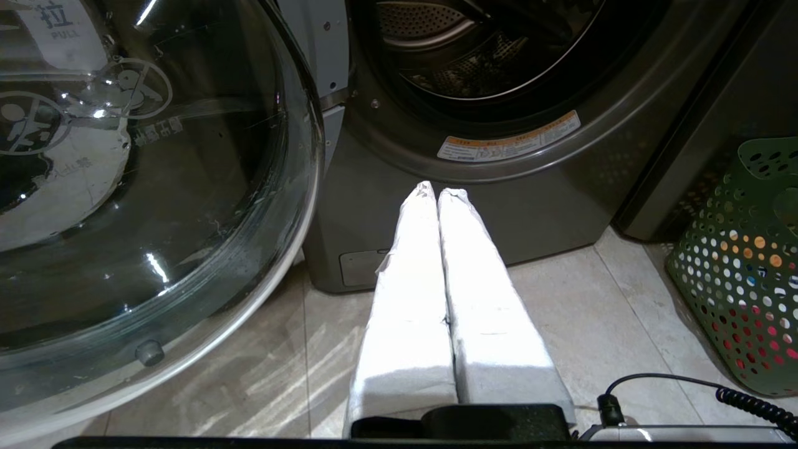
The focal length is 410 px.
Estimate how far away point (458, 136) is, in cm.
62.8
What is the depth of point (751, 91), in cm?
64.8
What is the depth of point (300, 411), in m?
0.699
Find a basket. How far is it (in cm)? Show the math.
Position in the image: (742, 269)
Edges: (731, 163), (731, 374)
Size in pixels = 374 − 163 = 211 px
Actual size ≈ 38.5 cm
Depth = focal length × actual size / size in pixels = 410 × 38.5 / 211 = 74.8 cm
